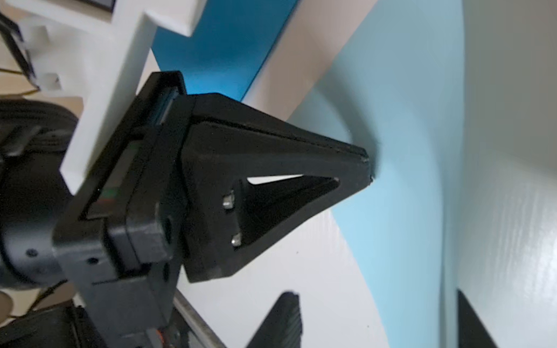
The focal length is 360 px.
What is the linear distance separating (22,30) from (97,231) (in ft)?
0.222

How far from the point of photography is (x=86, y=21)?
12.2cm

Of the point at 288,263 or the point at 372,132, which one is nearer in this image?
the point at 372,132

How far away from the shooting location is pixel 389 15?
5.36 inches

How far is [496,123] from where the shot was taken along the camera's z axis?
113 mm

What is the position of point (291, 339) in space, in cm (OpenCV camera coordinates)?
(0.5, 3.8, 9.9)

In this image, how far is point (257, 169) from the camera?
149 mm

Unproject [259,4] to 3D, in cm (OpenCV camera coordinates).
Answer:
(-1.0, -8.9, 19.9)

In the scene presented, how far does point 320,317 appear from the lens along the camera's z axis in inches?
9.51

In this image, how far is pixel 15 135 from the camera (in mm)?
190

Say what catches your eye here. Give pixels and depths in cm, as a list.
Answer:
- paper [405,72]: 13.8 cm

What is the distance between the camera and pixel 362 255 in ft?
0.637

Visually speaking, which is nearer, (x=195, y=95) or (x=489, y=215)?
(x=489, y=215)

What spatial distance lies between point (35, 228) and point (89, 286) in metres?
0.051

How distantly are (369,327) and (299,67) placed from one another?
0.446 ft

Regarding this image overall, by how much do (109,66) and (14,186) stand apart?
0.263ft

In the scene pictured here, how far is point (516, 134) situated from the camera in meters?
0.109
